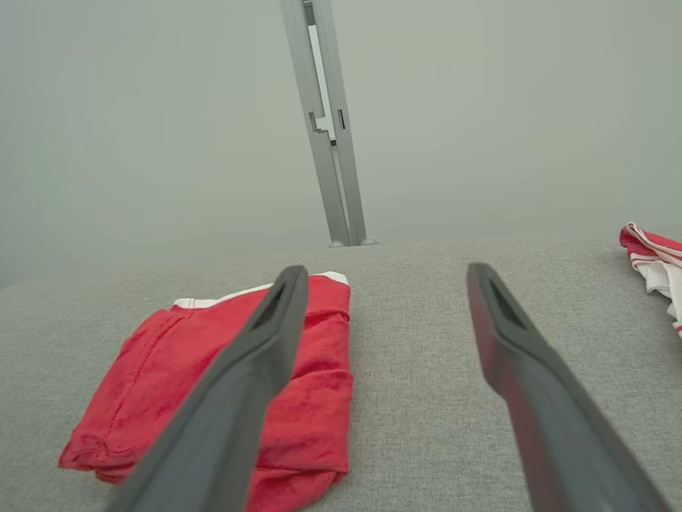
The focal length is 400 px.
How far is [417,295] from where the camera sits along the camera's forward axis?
0.37 m

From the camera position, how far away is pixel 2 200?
3.164ft

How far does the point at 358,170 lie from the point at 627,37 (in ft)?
1.62

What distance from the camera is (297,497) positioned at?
0.22 m

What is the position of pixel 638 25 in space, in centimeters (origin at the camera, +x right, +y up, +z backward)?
(46.2, 36.0, -56.4)

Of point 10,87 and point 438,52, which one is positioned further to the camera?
point 10,87

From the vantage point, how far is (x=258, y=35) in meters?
0.69

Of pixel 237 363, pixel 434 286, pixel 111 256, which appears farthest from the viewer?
pixel 111 256

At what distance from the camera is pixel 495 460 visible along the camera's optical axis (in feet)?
0.72

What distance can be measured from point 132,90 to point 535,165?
0.77 metres

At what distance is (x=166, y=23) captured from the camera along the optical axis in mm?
708

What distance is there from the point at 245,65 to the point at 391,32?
265mm

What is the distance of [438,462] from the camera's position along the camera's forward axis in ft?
0.75

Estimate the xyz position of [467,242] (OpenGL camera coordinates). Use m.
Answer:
(0.153, 0.016, -0.470)

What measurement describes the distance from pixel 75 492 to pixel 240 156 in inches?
25.23

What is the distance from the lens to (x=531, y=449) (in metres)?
0.07

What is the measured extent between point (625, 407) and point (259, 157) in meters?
0.71

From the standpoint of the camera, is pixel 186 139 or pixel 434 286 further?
pixel 186 139

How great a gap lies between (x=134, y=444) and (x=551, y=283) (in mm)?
339

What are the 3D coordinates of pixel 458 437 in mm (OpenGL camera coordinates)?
(71, -109, -238)

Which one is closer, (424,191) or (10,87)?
(424,191)

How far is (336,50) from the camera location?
0.68 metres

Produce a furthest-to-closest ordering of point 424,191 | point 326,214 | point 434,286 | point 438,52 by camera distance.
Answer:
point 326,214 > point 424,191 > point 438,52 > point 434,286
